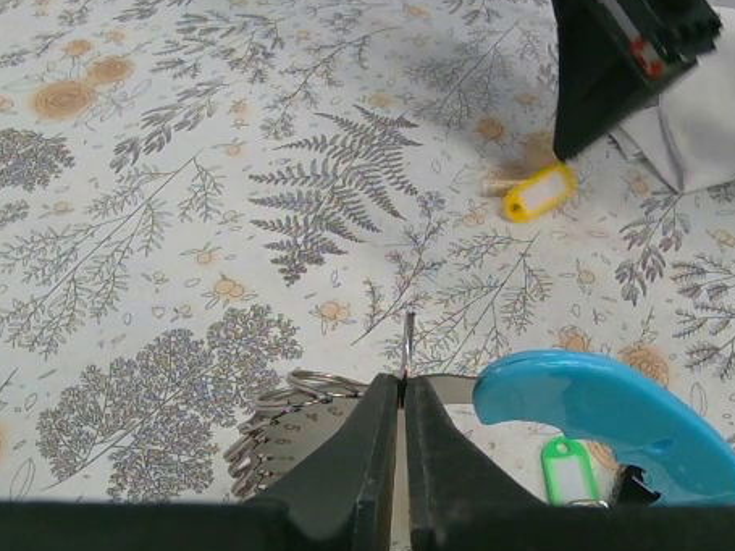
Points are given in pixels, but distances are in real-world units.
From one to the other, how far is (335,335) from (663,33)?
0.709ft

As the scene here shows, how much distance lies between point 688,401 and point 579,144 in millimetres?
155

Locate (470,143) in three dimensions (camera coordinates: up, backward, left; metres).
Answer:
(0.088, -0.422, -0.070)

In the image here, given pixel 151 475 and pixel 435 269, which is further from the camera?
pixel 435 269

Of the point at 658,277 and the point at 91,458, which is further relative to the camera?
the point at 658,277

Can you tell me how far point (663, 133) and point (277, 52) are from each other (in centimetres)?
28.2

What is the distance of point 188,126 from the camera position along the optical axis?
427 mm

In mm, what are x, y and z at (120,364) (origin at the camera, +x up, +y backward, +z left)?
(-45, -322, 123)

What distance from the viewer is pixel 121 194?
390 mm

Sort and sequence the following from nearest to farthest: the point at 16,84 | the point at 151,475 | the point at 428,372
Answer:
the point at 151,475 < the point at 428,372 < the point at 16,84

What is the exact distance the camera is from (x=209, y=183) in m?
0.397

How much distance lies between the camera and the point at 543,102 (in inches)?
17.69

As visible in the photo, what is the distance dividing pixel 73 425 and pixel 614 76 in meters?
0.322

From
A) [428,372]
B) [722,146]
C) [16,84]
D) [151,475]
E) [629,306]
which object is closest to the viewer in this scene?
[151,475]

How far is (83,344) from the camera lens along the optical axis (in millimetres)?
328

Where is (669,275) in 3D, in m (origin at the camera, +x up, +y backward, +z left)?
(0.000, -0.357, -0.178)

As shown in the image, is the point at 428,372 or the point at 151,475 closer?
the point at 151,475

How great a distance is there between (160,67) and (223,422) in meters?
0.282

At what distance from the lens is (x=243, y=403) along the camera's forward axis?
30.9 centimetres

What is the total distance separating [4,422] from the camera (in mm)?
303

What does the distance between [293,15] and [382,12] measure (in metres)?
0.070

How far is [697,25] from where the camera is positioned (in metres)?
0.306

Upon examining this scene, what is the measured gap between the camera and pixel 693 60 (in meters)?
0.315
